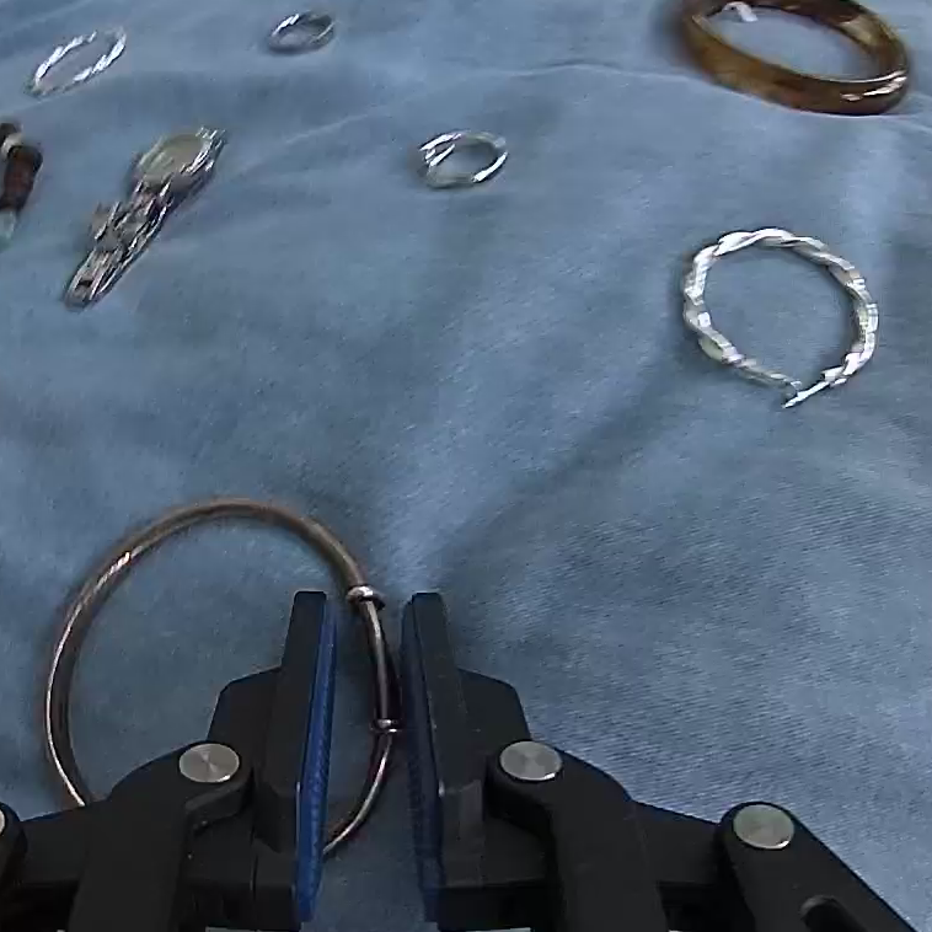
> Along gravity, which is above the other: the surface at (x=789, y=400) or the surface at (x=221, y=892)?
the surface at (x=221, y=892)
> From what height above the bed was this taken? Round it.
~11 cm
